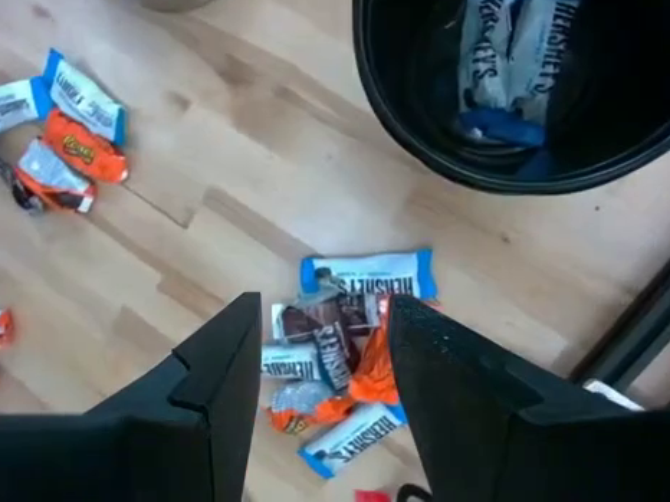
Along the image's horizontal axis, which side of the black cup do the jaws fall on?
left
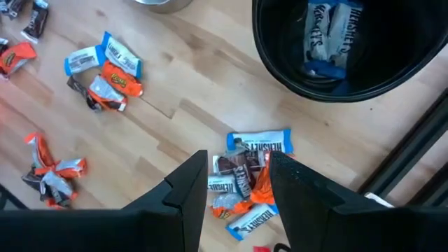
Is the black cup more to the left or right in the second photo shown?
right
